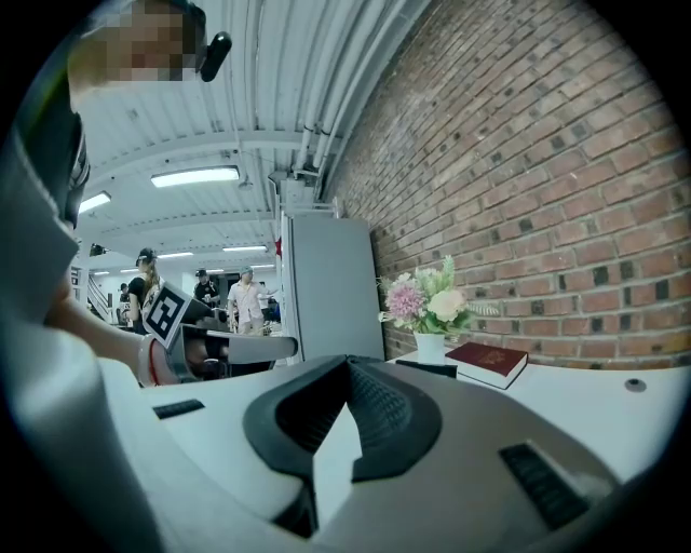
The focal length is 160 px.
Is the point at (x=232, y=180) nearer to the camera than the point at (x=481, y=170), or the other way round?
the point at (x=481, y=170)
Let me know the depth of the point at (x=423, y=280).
roughly 23.5cm
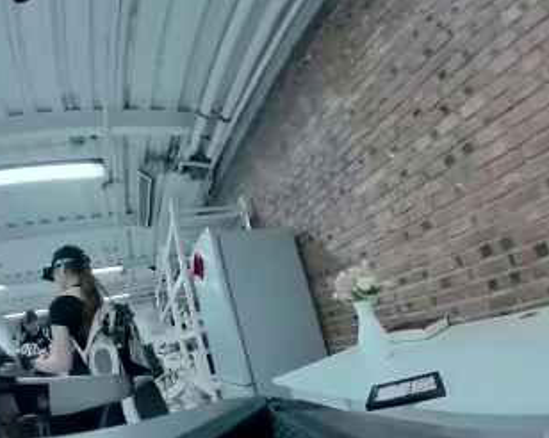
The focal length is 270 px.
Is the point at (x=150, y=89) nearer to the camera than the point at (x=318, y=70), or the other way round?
the point at (x=318, y=70)
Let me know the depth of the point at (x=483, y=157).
roughly 80.0cm
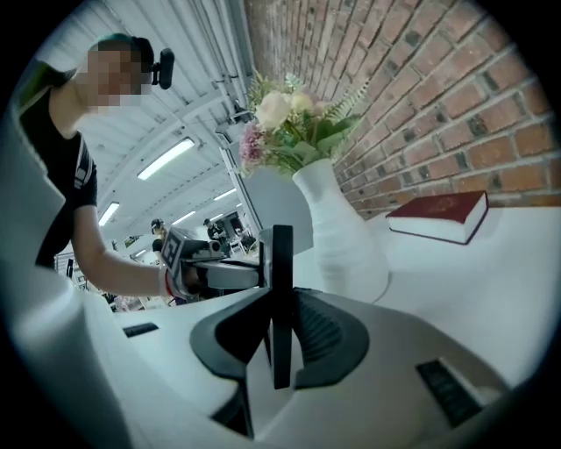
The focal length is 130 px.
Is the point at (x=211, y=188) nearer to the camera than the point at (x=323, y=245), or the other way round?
the point at (x=323, y=245)
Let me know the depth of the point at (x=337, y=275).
roughly 15.3cm
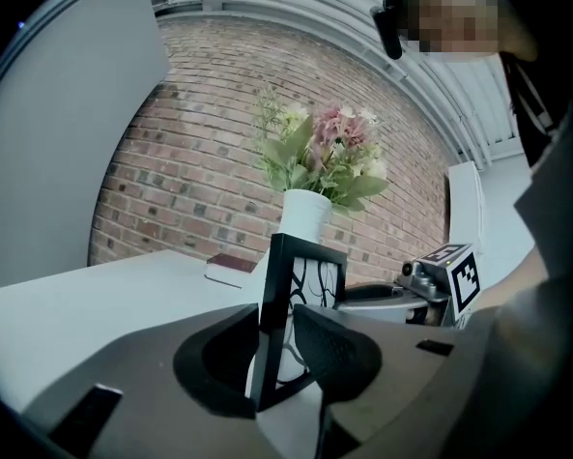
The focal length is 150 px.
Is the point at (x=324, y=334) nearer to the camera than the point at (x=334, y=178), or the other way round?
the point at (x=324, y=334)
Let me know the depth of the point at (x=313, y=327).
roughly 7.9cm
